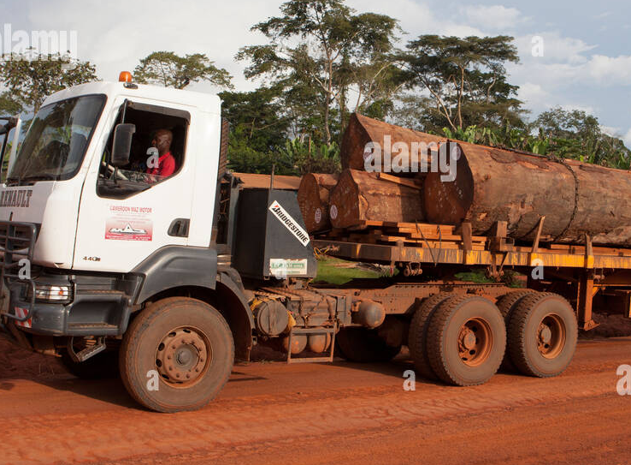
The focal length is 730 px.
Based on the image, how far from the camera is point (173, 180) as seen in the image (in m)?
6.43

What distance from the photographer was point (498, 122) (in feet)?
130

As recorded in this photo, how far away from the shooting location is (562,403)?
23.9 feet

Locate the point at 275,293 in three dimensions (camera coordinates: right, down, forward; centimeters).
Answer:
(-37, 59, 730)

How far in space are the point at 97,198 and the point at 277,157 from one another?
3264cm

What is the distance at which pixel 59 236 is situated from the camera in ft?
19.5

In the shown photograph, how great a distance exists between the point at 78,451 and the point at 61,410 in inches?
46.8

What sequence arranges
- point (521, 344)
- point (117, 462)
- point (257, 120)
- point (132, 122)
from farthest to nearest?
point (257, 120), point (521, 344), point (132, 122), point (117, 462)

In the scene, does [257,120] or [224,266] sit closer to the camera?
[224,266]

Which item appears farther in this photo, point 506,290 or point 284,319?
point 506,290

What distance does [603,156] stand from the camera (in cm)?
2680

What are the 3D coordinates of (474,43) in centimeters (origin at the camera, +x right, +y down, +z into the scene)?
(856, -1024, 3866)

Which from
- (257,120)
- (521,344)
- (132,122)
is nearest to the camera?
(132,122)

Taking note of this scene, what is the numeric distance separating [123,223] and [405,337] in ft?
12.1

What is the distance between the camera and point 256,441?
5.82 meters

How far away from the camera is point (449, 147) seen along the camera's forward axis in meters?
8.20

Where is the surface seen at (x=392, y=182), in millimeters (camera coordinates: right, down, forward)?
(878, -568, 8346)

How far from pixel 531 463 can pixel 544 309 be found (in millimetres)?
3315

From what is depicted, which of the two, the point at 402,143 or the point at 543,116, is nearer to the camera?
the point at 402,143

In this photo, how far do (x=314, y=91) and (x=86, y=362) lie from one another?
3280 centimetres

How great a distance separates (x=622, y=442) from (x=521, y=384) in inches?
92.7

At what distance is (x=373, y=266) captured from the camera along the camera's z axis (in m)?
9.09

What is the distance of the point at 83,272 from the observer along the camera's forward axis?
242 inches
